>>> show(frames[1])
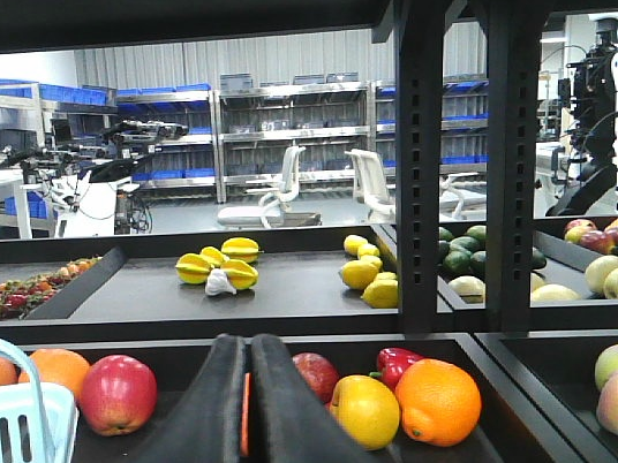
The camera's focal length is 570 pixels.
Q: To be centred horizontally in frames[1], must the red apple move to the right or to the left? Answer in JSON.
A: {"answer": "right"}
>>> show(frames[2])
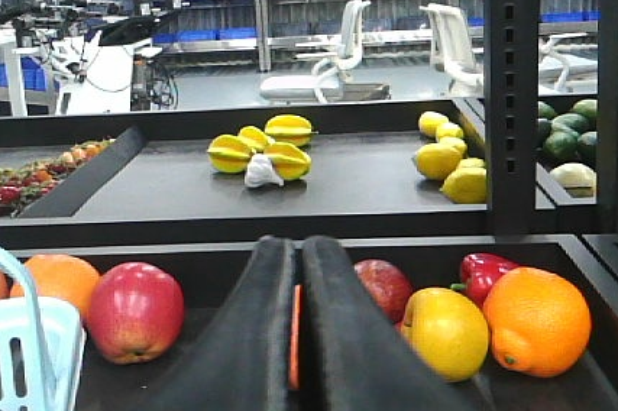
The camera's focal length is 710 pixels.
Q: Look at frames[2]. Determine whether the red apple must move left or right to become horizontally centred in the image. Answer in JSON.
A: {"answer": "right"}
